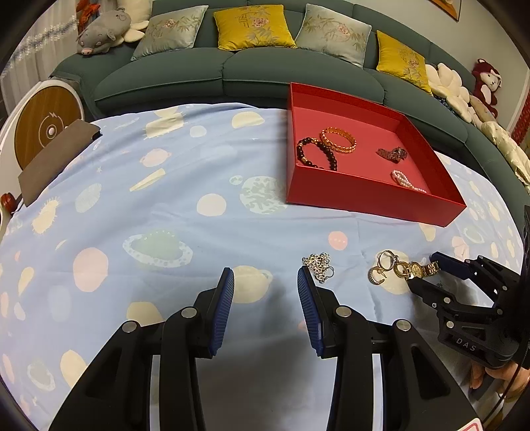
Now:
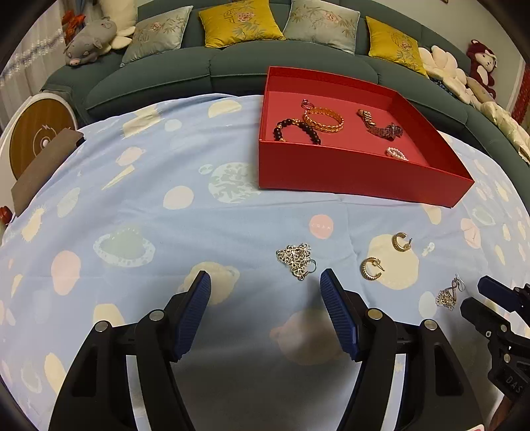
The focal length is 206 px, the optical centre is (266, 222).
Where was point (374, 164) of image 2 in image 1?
[384, 190]
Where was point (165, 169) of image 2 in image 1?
[197, 176]
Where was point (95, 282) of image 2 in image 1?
[128, 281]
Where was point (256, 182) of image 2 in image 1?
[283, 197]
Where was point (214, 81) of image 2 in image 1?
[226, 84]
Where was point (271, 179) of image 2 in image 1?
[298, 196]
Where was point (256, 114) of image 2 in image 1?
[279, 129]
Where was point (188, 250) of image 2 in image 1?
[225, 254]
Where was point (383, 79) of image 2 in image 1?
[389, 96]
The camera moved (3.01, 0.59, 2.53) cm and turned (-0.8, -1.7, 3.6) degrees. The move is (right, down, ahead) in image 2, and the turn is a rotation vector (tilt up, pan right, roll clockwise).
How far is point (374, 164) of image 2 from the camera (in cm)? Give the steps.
Same point in image 1: (384, 190)
Lens distortion: too large to triangulate
Depth by eye ~ 13.9 cm
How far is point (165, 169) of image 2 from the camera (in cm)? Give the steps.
Same point in image 1: (197, 176)
Lens distortion: too large to triangulate
Depth by eye ~ 18.3 cm
